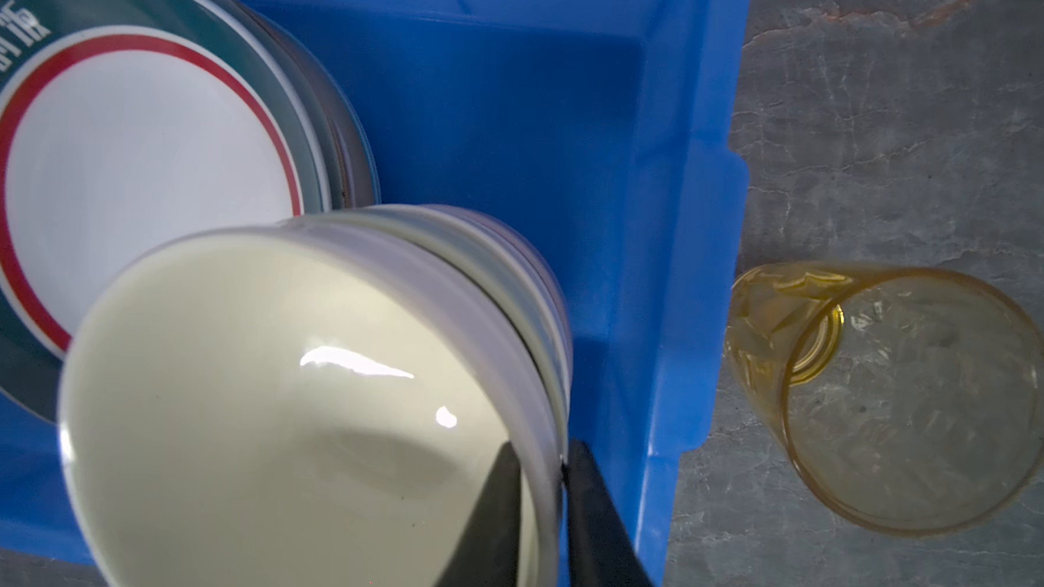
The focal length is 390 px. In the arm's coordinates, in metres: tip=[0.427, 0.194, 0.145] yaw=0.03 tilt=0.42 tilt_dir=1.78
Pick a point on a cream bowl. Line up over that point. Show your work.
Cream bowl: at (291, 388)
Going straight down, the gripper lands at: (538, 464)
Error right in the picture ≈ -0.077 m
Error up in the picture ≈ 0.007 m
Picture right, in the arm's axes = (cos(yaw), sin(yaw)) = (cos(0.03), sin(0.03)) = (1.000, 0.030)
Picture up, in the arm's axes = (-sin(yaw), cos(yaw)) = (-0.030, 1.000)
Move = error right × picture right + error up × picture up = -0.077 × (1.000, 0.030) + 0.007 × (-0.030, 1.000) = (-0.077, 0.005) m
Target = tip + move = (0.427, 0.194) + (-0.077, 0.005) = (0.350, 0.199) m
Distance to move = √((-0.077)² + 0.005²) = 0.077 m
Already lined up (within 0.02 m)? 0.077 ≥ 0.02, so no
